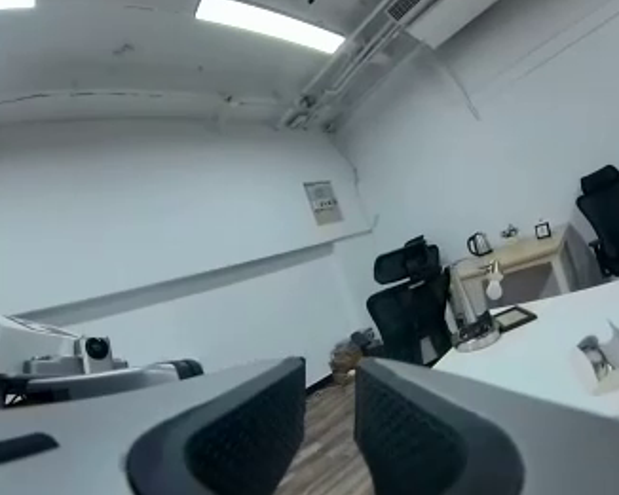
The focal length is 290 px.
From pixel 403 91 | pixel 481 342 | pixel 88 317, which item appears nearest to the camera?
pixel 481 342

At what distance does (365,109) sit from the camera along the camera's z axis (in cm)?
344.3

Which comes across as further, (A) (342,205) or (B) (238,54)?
(A) (342,205)

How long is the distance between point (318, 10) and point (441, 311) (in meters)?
2.794

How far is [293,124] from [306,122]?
0.669 feet

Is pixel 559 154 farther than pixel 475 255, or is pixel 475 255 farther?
pixel 475 255

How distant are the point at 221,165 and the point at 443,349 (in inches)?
100.38

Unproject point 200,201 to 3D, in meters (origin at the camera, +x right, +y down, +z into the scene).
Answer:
(-1.031, -0.417, 2.598)

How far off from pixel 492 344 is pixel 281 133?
3.269 metres

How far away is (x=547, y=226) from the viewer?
1.788 meters

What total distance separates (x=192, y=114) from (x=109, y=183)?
1.141 meters

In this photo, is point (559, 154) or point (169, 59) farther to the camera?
point (169, 59)

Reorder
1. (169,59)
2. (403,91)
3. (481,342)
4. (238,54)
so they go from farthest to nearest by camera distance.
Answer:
(403,91) → (238,54) → (169,59) → (481,342)

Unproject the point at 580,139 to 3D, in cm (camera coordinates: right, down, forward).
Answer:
(228.5, -86.2, 174.4)

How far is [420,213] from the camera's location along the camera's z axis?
125.10 inches

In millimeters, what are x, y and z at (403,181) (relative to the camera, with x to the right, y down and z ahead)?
(1126, -788, 3268)

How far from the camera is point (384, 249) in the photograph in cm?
372.0

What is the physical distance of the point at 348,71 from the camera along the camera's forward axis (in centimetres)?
277.0

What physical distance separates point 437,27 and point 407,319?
2.570m

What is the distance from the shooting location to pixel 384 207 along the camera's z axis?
358.0 centimetres

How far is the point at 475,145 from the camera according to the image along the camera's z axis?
250.3 cm

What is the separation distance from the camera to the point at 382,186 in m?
3.528

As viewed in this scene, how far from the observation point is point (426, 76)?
2694mm
